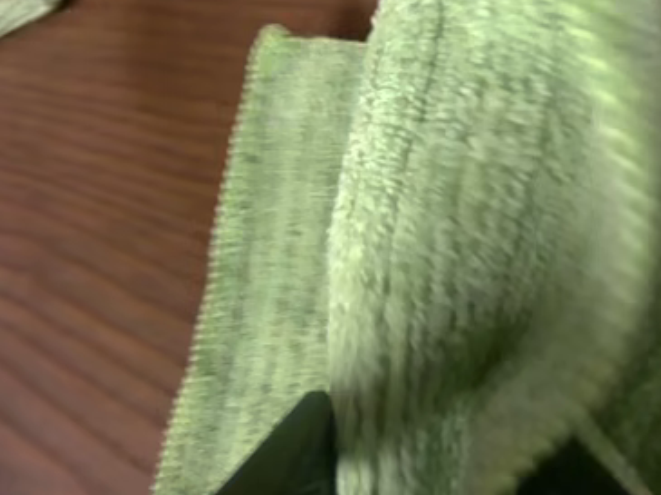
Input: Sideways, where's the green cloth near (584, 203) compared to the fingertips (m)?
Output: 0.027 metres right
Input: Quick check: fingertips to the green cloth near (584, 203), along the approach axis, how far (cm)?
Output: 1.1 centimetres
